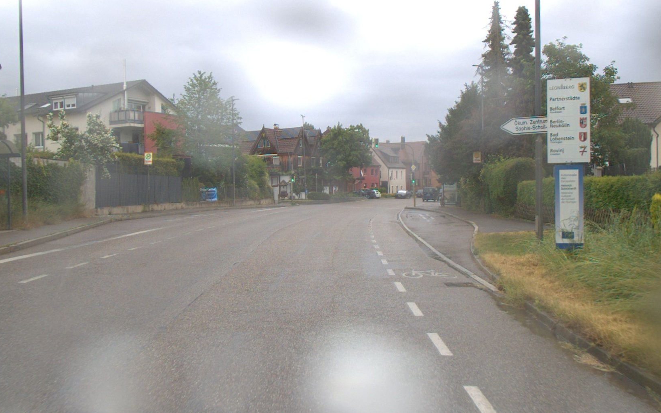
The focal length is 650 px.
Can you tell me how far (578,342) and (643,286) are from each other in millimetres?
1211

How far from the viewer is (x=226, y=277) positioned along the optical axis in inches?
469

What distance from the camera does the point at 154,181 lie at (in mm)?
38909

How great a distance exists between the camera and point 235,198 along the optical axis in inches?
2079

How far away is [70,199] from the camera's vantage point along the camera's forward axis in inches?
1091

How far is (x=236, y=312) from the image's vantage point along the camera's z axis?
842 cm

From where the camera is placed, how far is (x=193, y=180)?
47028 mm

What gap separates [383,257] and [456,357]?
970cm

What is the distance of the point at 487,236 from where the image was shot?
19.4 metres

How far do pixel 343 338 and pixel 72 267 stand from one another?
25.5 ft

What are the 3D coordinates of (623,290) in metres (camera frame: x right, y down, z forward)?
(3.35, 0.91, 7.48)

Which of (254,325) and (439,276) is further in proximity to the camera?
(439,276)

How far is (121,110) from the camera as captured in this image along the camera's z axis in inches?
2304

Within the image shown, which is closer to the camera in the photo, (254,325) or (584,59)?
(254,325)

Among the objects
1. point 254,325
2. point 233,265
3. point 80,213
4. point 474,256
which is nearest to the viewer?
point 254,325

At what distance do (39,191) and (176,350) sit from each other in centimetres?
2140

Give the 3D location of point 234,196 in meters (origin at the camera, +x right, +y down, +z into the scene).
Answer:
(-7.76, -0.77, 52.89)

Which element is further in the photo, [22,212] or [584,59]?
[584,59]

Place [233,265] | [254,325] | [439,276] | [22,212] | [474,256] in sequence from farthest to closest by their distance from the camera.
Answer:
[22,212], [474,256], [233,265], [439,276], [254,325]

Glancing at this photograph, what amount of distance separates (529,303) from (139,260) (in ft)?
28.8

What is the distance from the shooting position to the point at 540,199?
26.2 m

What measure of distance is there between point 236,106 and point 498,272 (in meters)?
43.7

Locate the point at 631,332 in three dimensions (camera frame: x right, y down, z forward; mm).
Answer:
(2823, 1127, 6148)
